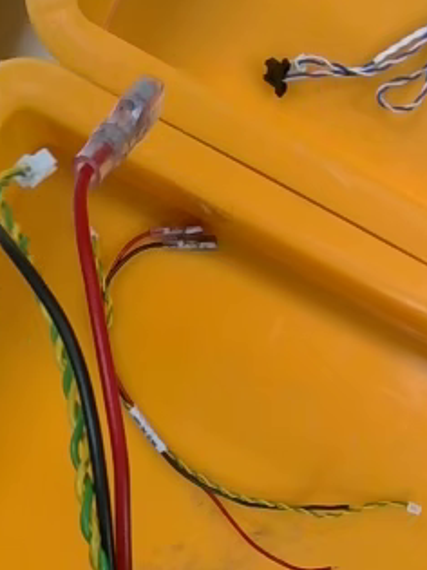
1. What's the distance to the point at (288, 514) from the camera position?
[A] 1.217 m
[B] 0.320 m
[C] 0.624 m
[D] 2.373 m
B
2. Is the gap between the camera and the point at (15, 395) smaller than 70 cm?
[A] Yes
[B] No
A
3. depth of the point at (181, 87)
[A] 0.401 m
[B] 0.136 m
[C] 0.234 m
C
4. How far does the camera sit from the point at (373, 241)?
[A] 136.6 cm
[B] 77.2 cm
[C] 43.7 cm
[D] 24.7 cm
D
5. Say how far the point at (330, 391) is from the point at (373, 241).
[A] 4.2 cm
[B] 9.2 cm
B
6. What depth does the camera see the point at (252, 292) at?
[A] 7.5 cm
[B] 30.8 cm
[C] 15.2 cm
B
